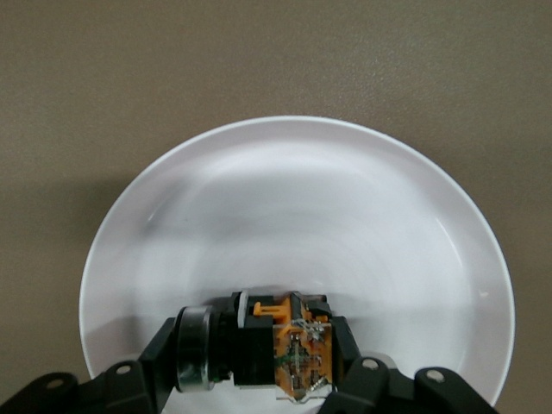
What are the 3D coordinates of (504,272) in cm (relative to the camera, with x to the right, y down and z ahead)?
(9.0, 2.5, 13.1)

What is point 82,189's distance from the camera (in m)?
0.15

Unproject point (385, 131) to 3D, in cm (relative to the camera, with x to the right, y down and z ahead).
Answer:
(4.7, -3.3, 14.4)

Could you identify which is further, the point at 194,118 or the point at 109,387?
the point at 194,118

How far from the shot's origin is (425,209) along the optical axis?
14.1 centimetres

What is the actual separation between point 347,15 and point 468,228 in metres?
0.10

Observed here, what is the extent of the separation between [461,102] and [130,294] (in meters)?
0.17

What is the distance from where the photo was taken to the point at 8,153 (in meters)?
0.15

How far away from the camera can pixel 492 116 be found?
0.14 m

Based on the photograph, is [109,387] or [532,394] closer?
[109,387]

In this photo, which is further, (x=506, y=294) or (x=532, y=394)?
(x=532, y=394)

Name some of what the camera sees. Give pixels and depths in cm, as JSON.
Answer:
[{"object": "orange switch", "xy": [276, 341], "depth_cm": 13.2}, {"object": "pink plate", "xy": [293, 198], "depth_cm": 14.6}]

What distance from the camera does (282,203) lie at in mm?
147

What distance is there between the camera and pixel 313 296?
0.15m

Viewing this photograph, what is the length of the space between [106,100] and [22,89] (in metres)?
0.04

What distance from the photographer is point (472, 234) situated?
0.447 ft

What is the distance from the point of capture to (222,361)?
0.13 metres

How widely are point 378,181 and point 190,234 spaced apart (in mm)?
86
